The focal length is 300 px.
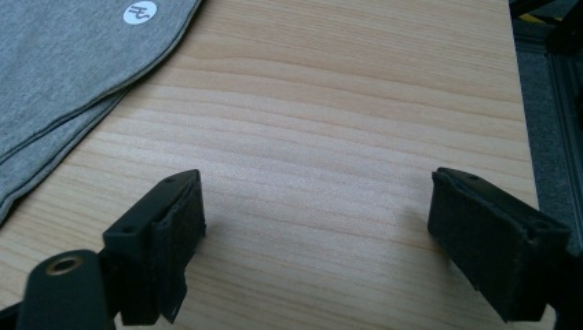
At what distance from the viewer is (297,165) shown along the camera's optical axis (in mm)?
111

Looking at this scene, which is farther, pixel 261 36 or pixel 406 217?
pixel 261 36

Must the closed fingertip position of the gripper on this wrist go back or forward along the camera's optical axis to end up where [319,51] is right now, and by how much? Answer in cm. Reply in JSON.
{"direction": "forward", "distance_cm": 3.0}

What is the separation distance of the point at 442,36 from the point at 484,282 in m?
0.124

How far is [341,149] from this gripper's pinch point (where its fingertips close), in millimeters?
16

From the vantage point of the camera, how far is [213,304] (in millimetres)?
89

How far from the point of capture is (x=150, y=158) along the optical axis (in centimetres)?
11.4

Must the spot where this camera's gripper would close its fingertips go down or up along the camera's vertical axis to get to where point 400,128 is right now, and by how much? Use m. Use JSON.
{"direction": "up", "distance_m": 0.021}

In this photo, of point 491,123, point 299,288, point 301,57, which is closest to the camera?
point 299,288

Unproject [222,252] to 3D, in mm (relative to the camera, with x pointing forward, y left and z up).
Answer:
(97, 22, -29)

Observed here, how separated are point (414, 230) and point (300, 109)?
0.208 feet

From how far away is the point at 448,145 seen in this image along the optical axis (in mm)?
115

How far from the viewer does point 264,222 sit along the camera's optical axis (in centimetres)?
10.1

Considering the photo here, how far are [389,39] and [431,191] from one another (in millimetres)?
82

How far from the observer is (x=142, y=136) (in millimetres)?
119

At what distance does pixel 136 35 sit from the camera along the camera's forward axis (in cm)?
14.9

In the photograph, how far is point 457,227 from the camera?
2.95 inches

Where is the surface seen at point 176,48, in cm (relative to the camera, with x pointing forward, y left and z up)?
(14.5, 5.5, 5.6)

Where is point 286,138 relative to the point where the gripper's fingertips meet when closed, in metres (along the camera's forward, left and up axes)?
(0.005, 0.010, 0.017)

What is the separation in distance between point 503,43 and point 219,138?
0.142m

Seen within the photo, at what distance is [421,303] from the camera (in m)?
0.089

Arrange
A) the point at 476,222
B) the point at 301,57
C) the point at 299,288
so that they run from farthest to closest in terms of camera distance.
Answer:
the point at 301,57 → the point at 299,288 → the point at 476,222

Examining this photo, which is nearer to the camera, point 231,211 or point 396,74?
point 231,211

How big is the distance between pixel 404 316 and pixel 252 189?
63mm

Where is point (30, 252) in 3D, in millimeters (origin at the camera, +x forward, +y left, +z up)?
(97, 85, -29)

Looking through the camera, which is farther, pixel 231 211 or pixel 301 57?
pixel 301 57
